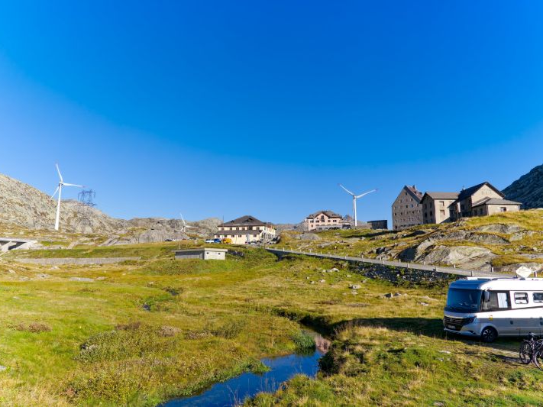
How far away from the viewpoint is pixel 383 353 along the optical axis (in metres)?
21.1

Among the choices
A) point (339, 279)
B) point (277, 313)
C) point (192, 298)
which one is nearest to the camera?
point (277, 313)

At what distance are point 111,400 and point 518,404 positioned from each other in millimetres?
19319

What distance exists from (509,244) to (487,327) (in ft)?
186

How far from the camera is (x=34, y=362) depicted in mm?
18827

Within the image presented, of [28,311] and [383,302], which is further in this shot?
[383,302]

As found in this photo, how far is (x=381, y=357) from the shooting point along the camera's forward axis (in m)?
20.5

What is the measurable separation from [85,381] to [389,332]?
22728 mm

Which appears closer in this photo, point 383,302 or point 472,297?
point 472,297

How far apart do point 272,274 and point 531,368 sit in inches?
2417

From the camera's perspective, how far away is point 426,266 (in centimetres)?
6192

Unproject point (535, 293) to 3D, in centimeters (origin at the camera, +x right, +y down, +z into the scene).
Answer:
(1903, 654, 2316)

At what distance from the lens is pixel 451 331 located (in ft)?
80.6

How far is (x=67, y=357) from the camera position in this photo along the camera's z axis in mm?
21038

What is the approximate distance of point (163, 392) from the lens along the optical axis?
1824cm

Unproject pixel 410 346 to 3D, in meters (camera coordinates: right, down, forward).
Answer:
(9.61, 9.94, 21.95)

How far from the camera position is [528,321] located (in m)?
23.0

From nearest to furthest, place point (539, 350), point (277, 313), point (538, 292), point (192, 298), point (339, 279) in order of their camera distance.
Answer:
point (539, 350)
point (538, 292)
point (277, 313)
point (192, 298)
point (339, 279)

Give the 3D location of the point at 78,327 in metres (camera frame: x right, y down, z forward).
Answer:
(-16.86, 10.81, 26.47)

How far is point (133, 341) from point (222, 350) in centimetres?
734

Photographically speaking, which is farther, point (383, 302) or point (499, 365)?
point (383, 302)

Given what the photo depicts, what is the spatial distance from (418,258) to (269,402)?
62621 millimetres

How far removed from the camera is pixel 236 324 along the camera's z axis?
32896mm
